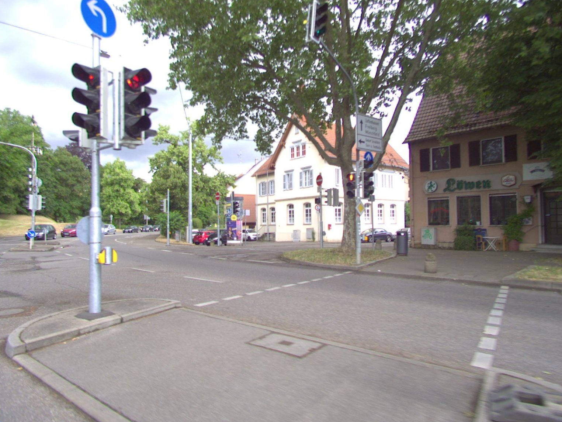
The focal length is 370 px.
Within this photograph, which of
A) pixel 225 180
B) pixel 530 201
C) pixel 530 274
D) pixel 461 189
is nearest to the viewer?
pixel 530 274

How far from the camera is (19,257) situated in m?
19.2

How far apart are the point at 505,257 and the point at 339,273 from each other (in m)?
9.26

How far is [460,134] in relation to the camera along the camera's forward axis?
21076mm

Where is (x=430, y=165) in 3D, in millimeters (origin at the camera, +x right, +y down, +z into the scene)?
(8873, -2637, 22626)

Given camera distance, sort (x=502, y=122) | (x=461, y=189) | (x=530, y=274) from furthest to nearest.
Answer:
(x=461, y=189) → (x=502, y=122) → (x=530, y=274)

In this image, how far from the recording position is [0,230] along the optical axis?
51.6m

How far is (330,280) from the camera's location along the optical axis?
430 inches

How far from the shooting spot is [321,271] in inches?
518

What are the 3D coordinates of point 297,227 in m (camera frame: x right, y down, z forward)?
(1.71, 1.72, 38.97)

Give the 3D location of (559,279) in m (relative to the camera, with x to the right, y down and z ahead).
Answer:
(7.13, 1.71, 9.95)

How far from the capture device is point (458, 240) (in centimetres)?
2133

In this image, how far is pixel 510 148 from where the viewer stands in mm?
19761

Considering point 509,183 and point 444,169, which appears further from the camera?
point 444,169

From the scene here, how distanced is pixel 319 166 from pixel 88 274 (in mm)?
27422

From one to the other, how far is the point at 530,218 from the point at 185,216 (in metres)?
26.1

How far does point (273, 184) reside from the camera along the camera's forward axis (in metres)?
47.1

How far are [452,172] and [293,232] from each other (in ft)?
66.2

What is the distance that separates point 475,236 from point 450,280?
10.9 meters

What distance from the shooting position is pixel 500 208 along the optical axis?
80.5ft

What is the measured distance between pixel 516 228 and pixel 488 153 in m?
4.16

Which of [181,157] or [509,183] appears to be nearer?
[509,183]

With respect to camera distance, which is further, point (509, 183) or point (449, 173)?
point (449, 173)
